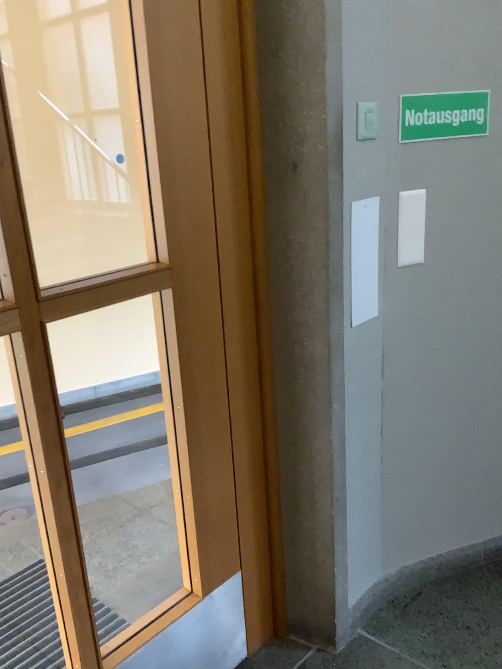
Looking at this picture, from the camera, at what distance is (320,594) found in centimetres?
187

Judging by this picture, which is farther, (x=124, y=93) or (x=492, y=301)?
(x=492, y=301)

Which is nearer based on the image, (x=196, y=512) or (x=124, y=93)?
(x=124, y=93)

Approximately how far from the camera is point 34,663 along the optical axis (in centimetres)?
191

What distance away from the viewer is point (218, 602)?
177 cm

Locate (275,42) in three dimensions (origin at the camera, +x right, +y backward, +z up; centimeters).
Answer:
(5, -144, 65)

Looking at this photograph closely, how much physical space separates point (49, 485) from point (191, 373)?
1.38 ft

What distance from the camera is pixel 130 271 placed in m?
1.37

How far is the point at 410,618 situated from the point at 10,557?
1.48 meters

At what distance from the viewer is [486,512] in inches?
89.3

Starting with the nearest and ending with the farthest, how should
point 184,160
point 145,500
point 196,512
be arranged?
point 184,160
point 196,512
point 145,500

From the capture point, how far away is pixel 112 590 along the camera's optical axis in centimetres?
217

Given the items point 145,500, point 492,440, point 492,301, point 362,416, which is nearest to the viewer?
point 362,416

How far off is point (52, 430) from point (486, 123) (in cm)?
142

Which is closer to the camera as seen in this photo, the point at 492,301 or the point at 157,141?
the point at 157,141

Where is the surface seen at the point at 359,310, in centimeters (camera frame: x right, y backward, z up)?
(30, -178, 7)

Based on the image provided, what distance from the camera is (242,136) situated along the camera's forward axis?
1.53 meters

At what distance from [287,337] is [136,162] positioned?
23.5 inches

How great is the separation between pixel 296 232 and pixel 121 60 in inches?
21.9

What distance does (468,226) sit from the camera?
6.25 feet

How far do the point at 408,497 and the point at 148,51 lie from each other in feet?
5.06

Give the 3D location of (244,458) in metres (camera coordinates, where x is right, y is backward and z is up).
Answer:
(-0.02, -1.74, -0.34)

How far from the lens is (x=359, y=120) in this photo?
163 cm
